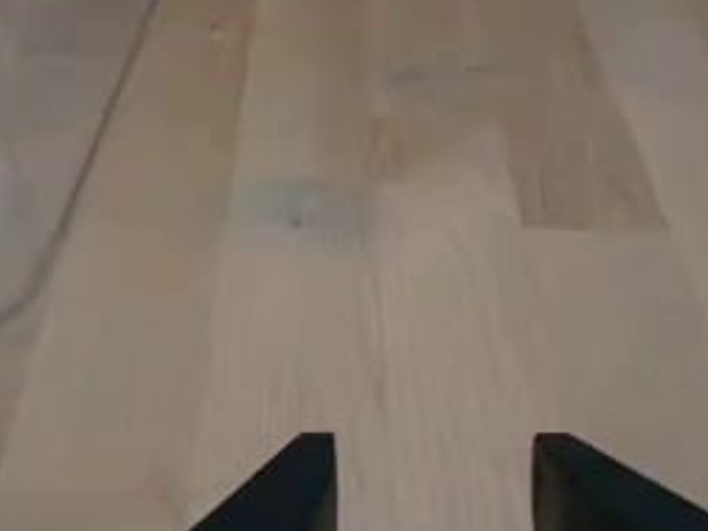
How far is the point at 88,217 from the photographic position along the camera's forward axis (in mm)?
267

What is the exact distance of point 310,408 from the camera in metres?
0.216

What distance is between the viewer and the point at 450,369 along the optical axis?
226mm

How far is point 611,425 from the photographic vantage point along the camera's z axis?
8.42 inches

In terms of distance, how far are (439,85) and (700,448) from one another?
165 mm

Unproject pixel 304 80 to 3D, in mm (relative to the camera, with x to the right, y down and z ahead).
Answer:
(-17, -65, 327)

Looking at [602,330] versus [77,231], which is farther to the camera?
[77,231]

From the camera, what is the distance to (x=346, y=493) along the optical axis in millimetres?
198

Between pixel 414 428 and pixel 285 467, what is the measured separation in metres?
0.123

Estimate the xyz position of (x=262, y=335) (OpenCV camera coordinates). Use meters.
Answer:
(-0.023, 0.018, 0.233)

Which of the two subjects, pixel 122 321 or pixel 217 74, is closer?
pixel 122 321

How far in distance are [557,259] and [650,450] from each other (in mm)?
68

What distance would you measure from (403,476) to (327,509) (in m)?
0.120

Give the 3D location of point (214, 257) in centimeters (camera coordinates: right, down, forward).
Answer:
(-3.9, -0.2, 25.5)

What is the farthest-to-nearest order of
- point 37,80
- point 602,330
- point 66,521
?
1. point 37,80
2. point 602,330
3. point 66,521

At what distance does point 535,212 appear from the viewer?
27.5 cm

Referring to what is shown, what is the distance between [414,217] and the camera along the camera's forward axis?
271 millimetres

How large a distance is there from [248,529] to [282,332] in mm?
158

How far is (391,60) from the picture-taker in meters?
0.338

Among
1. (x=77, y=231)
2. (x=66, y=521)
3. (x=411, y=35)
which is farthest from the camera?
(x=411, y=35)

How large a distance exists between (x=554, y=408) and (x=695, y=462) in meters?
0.034

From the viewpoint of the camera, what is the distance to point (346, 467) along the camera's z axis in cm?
20.3

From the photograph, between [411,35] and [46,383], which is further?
[411,35]
